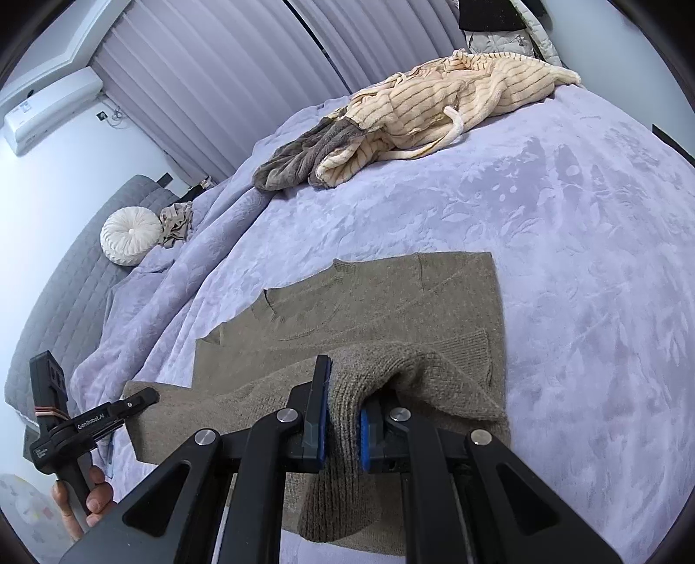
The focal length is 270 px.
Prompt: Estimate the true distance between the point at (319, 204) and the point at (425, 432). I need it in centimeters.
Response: 47.0 centimeters.

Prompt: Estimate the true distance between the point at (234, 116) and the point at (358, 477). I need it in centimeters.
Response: 197.4 centimeters.

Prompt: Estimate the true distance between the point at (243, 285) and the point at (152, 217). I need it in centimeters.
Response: 118.2 centimeters.

